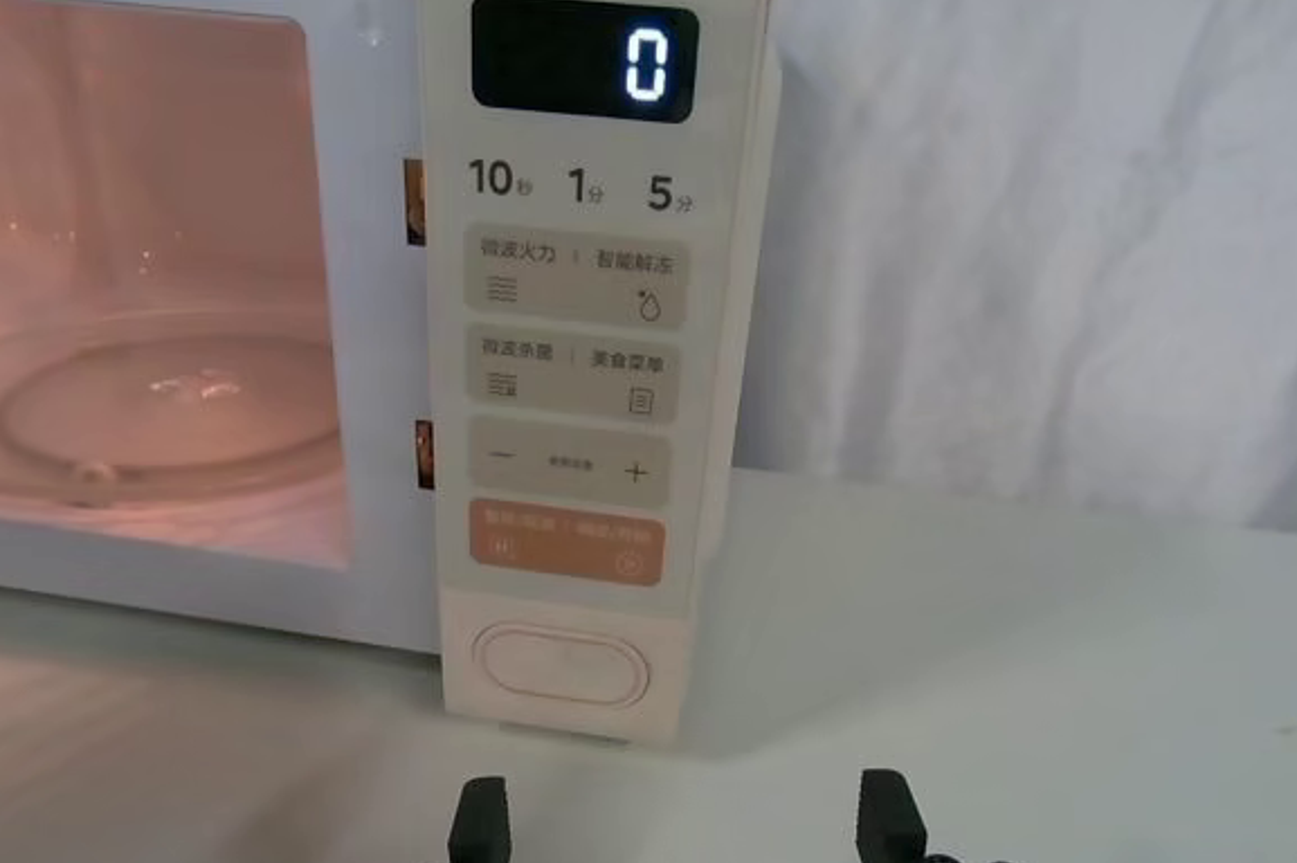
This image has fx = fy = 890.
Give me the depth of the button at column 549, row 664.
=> roughly 28.4 cm
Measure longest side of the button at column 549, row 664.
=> roughly 5.6 cm
